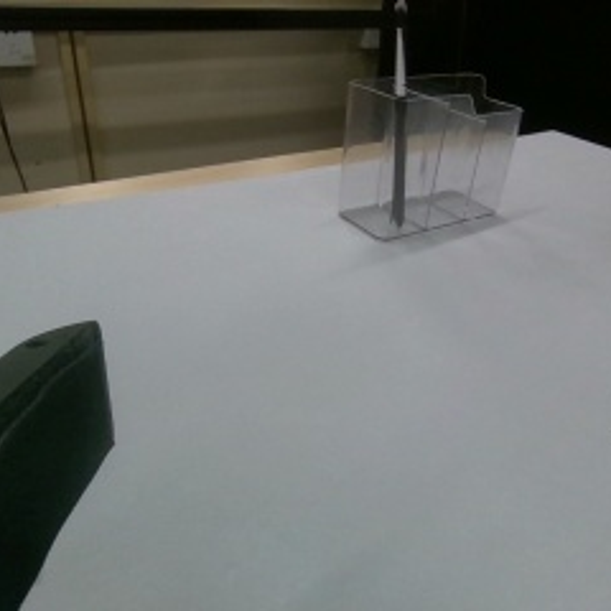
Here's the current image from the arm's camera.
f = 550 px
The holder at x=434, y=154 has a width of 13.1 cm.
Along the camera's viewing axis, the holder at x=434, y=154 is 38.2 cm out.
